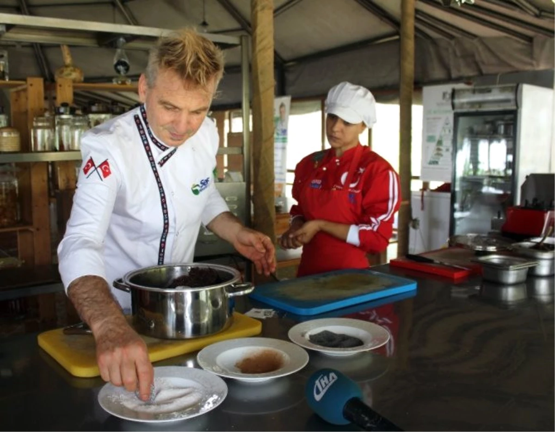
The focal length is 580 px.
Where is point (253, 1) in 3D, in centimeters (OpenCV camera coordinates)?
(-14, -124, 333)

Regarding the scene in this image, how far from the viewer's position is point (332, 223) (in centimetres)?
235

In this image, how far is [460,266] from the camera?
219cm

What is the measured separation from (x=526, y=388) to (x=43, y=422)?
0.93 metres

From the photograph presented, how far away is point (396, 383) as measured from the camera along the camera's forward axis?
1.18 m

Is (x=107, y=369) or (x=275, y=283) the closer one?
(x=107, y=369)

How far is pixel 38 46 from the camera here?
8133mm

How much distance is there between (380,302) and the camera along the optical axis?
5.79 feet

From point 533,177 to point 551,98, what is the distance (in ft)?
9.42

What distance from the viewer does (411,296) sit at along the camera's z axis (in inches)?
73.0

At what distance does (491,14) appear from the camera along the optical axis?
519 cm

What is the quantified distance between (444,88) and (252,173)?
305cm

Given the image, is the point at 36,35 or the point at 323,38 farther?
the point at 323,38

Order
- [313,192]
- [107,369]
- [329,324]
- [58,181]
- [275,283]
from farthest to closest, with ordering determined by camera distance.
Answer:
[58,181], [313,192], [275,283], [329,324], [107,369]

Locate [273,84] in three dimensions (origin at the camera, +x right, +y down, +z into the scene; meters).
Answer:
(-0.02, -0.78, 3.42)

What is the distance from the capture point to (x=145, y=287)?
4.11 feet

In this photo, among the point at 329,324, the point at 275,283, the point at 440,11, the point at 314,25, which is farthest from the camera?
the point at 314,25

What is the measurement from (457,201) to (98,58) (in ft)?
18.2

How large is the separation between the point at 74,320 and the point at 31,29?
65.9 inches

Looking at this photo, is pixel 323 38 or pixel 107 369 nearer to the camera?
pixel 107 369

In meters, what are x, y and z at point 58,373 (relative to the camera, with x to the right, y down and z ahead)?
(-0.47, 0.33, 1.22)

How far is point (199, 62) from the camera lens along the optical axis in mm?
1386

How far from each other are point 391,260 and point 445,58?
4374mm
